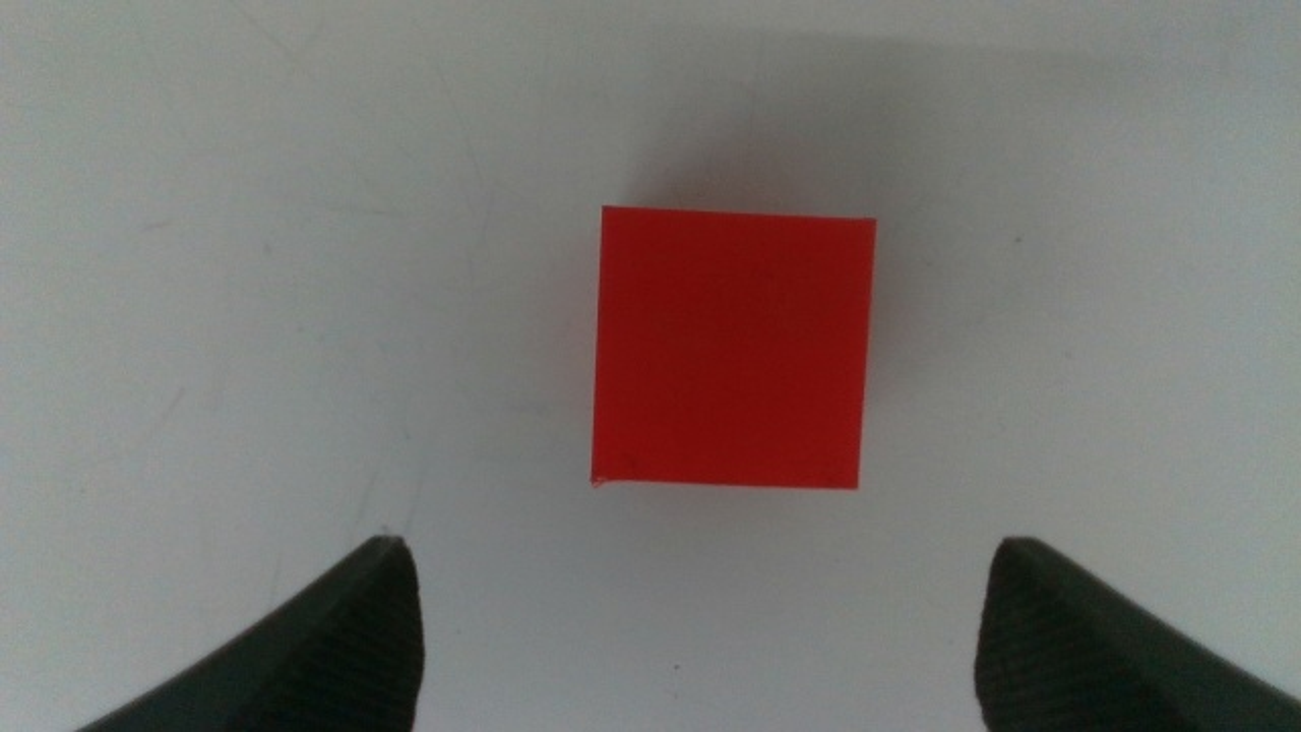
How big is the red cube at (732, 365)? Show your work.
Real size ≈ 5.0 cm
Opposite edges: (727, 482), (739, 214)
Size in the image = √((739 - 727)² + (482 - 214)²) = 268 px
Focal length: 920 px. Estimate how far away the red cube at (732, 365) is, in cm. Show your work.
Depth = focal length × real size / size in the image = 920 × 5.0 / 268 = 17.2 cm
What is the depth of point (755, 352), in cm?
16.9
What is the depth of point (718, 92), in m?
0.207
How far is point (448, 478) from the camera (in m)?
0.217
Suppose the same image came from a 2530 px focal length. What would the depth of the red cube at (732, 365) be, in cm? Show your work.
Depth = focal length × real size / size in the image = 2530 × 5.0 / 268 = 47.2 cm
